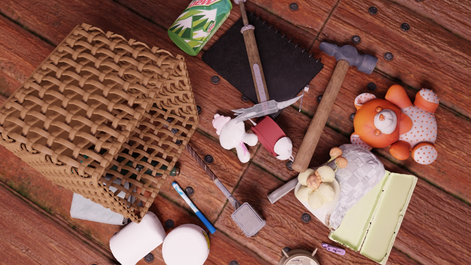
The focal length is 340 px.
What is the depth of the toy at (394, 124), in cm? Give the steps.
Endpoints: (353, 125), (437, 125)
Physical size ≈ 17.6 cm
Size in the image = 437 - 353 = 84 px
Distance from the camera = focal length * physical size / size in the image = 340 * 17.6 / 84 = 71.2 cm
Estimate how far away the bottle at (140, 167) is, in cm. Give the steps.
Endpoints: (118, 156), (176, 175)
Physical size ≈ 13.5 cm
Size in the image = sqrt((176 - 118)^2 + (175 - 156)^2) = 61 px
Distance from the camera = focal length * physical size / size in the image = 340 * 13.5 / 61 = 75.2 cm
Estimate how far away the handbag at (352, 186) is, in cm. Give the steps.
Endpoints: (352, 144), (336, 229)
Physical size ≈ 17.5 cm
Size in the image = sqrt((352 - 336)^2 + (229 - 144)^2) = 86 px
Distance from the camera = focal length * physical size / size in the image = 340 * 17.5 / 86 = 69.2 cm
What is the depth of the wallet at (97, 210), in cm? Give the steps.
Endpoints: (70, 208), (127, 219)
Physical size ≈ 12.6 cm
Size in the image = sqrt((127 - 70)^2 + (219 - 208)^2) = 58 px
Distance from the camera = focal length * physical size / size in the image = 340 * 12.6 / 58 = 73.9 cm
